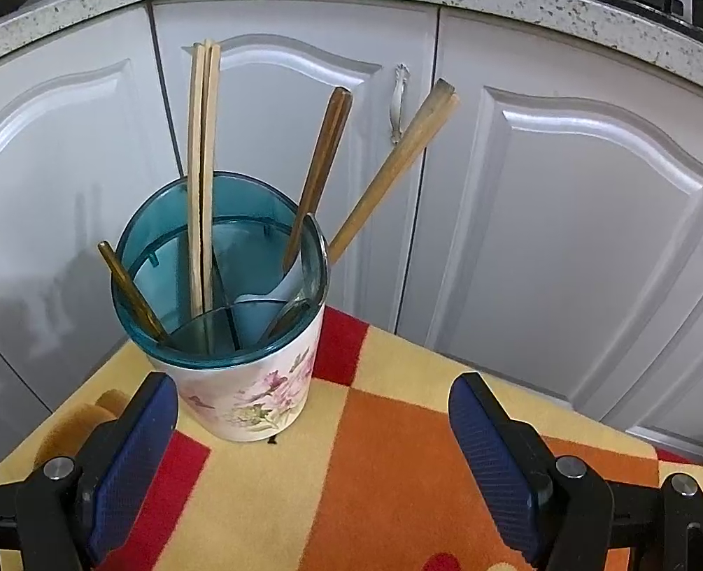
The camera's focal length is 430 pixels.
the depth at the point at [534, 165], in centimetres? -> Somewhere near 47.0 cm.
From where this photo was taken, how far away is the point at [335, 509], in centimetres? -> I'd say 25.0 cm.
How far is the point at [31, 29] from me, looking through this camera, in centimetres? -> 34.2 cm, roughly.
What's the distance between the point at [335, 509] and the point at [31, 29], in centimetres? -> Looks like 59.1 cm.
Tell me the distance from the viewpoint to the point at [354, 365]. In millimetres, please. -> I'd estimate 329 mm.
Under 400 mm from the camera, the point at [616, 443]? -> yes
